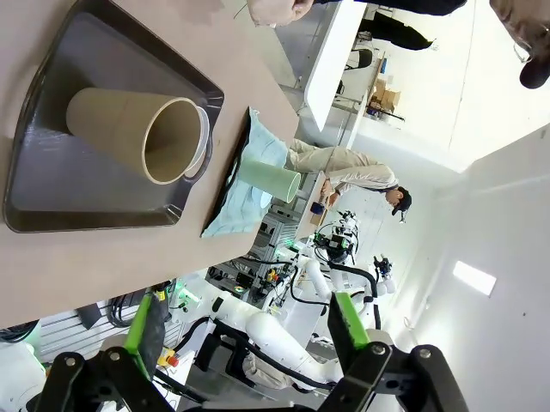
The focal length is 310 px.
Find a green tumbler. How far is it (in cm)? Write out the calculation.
Pixel: (276, 180)
Endpoints: (264, 191), (272, 165)
Apparent size = sqrt((272 - 264)**2 + (191 - 165)**2) = 27 px
Physical size ~ 7.3 cm
Depth = focal length * physical size / apparent size = 310 * 7.3 / 27 = 83.8 cm
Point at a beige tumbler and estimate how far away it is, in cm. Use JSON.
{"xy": [113, 120], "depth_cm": 26.4}
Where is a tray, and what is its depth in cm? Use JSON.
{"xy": [65, 186], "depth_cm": 35.1}
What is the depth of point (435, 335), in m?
2.91
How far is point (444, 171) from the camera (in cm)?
408.8
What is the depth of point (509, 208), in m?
2.39
